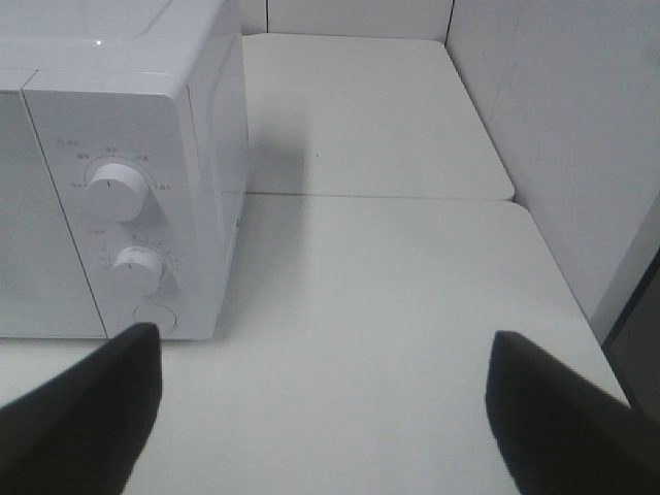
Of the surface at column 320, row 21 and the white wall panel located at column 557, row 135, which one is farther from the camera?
The surface at column 320, row 21.

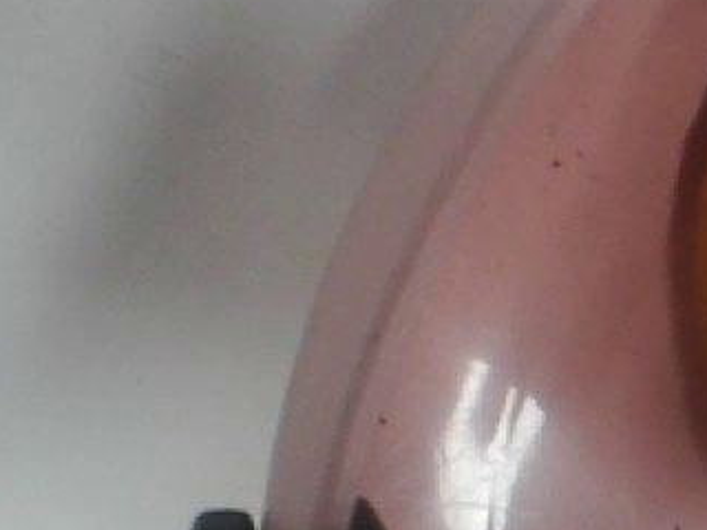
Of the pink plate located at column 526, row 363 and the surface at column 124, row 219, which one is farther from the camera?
The surface at column 124, row 219.

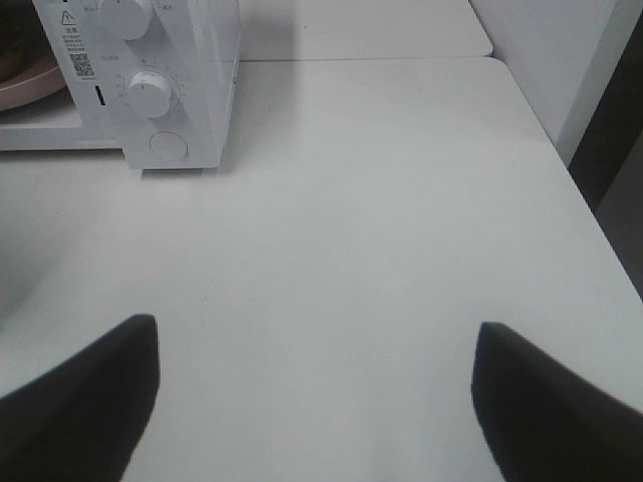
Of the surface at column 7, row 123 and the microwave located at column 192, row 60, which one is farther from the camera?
The surface at column 7, row 123.

